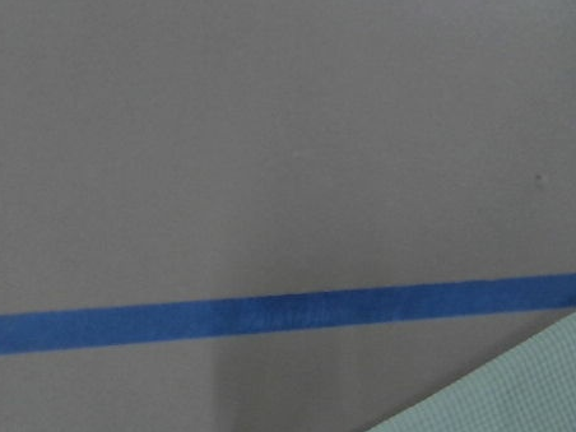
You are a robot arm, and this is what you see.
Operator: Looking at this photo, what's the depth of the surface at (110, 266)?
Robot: The depth of the surface at (110, 266) is 161 millimeters.
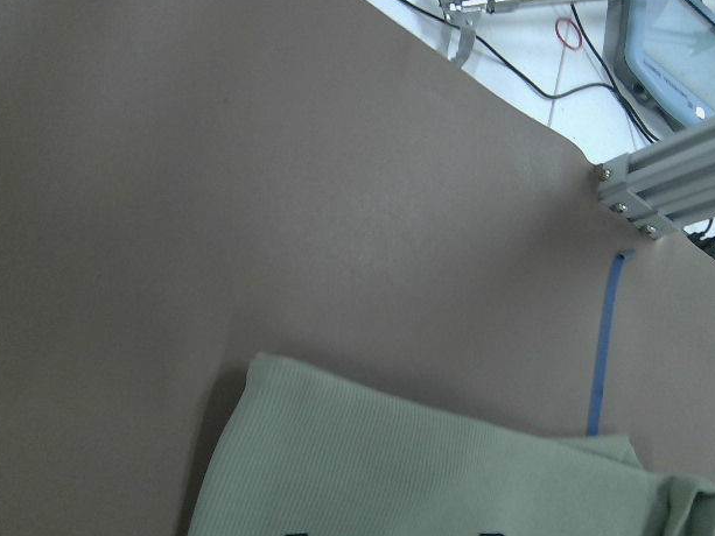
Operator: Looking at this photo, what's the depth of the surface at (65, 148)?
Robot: The depth of the surface at (65, 148) is 224 millimeters.
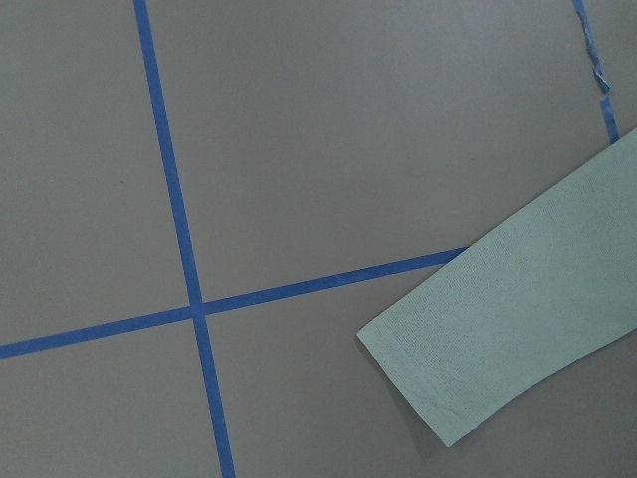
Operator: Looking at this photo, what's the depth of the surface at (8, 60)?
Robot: The depth of the surface at (8, 60) is 376 millimeters.
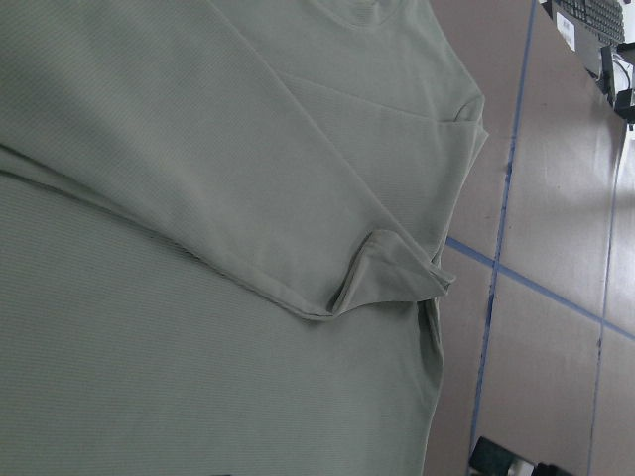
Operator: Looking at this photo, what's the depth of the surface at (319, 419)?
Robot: The depth of the surface at (319, 419) is 374 millimeters.
